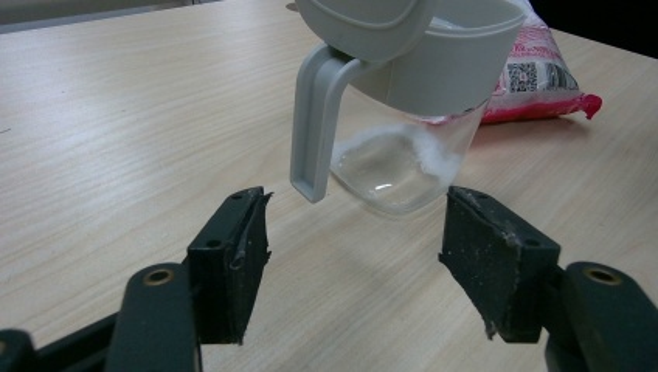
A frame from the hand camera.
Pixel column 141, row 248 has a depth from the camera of 17.0 cm.
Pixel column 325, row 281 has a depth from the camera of 16.4 cm.
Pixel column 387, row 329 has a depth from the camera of 14.9 cm.
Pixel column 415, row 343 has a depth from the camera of 14.5 cm.
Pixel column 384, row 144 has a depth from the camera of 24.7 cm.
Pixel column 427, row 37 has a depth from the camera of 12.7 cm.
